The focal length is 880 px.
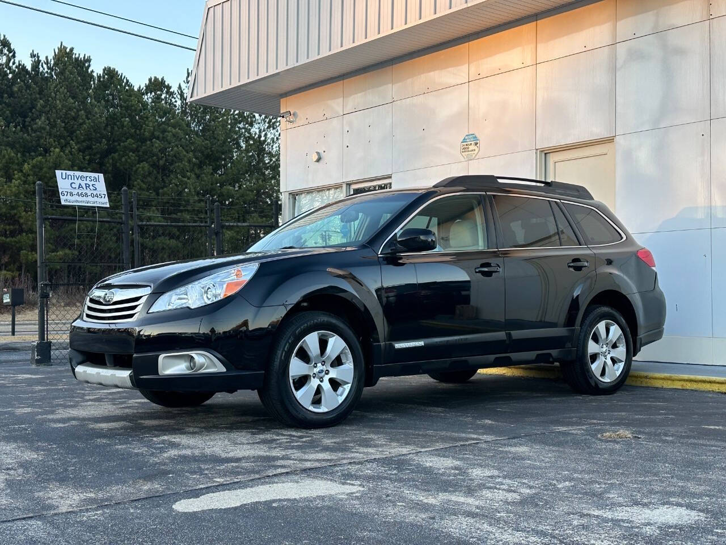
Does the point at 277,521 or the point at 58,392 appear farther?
the point at 58,392

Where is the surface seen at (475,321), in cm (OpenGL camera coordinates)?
(90, -39, -702)

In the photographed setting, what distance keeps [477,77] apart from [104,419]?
27.4ft

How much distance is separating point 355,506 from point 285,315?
2159mm

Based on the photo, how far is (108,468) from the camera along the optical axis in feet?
16.1

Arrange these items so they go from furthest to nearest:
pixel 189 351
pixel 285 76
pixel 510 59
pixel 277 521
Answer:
pixel 285 76
pixel 510 59
pixel 189 351
pixel 277 521

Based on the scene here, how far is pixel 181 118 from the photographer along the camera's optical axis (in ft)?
159

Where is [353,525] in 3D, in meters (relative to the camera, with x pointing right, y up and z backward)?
(-0.04, -1.07, -3.74)

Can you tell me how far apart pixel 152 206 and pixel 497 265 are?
39591 mm

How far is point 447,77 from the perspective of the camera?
13.6m

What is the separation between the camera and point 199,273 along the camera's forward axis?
597 cm

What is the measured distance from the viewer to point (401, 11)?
12.6 metres

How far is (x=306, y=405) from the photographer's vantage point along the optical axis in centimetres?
607

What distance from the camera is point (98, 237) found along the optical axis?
38.8m

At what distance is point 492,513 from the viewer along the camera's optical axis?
3.92 metres

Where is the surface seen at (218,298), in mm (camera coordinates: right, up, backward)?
(-965, -172, -5875)

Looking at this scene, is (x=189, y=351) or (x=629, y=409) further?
(x=629, y=409)

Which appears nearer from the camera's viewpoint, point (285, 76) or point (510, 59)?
point (510, 59)

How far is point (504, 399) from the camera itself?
792 cm

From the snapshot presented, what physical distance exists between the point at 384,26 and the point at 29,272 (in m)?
33.9

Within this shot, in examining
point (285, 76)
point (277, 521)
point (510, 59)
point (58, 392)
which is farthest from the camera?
point (285, 76)

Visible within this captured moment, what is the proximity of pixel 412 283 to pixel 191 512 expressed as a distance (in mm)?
3096

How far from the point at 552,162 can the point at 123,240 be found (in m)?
6.59
